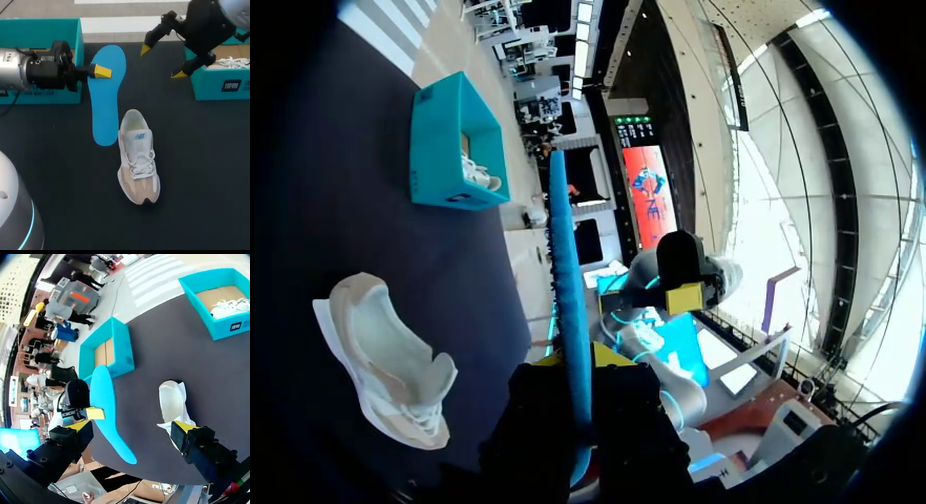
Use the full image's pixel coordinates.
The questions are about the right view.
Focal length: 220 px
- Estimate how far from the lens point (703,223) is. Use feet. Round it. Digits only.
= 19
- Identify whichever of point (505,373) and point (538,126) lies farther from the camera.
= point (538,126)
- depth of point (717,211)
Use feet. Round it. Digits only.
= 19
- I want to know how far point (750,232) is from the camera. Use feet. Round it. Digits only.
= 15
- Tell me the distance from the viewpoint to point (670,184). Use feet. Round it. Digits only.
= 23
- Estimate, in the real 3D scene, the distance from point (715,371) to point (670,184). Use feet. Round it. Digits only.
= 22
